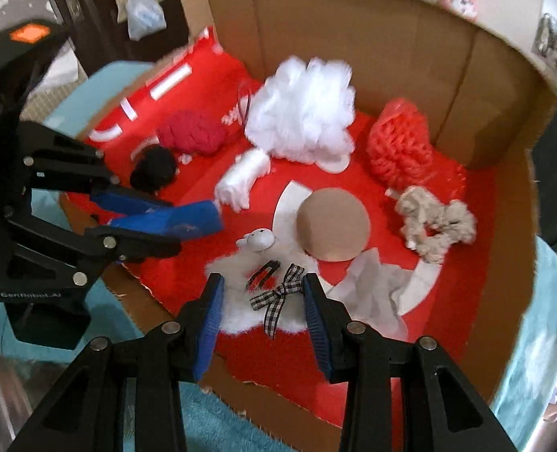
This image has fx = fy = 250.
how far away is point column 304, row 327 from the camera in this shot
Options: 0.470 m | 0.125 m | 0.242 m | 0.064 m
0.125 m
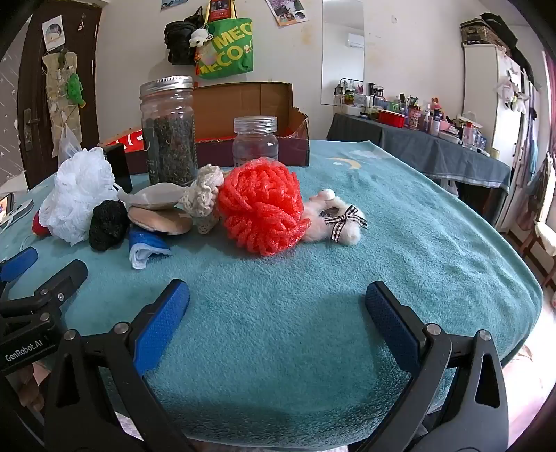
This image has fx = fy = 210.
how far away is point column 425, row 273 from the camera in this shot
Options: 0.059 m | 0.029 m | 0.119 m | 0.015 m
0.119 m
